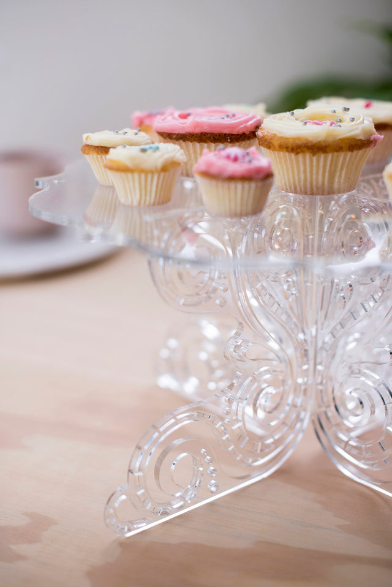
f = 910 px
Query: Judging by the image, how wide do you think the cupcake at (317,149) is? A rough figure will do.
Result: 70 millimetres
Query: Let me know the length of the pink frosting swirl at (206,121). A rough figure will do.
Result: 67 millimetres
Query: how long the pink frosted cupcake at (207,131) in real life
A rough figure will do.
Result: 64 millimetres
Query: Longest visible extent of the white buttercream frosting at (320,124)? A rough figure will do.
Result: 65 millimetres
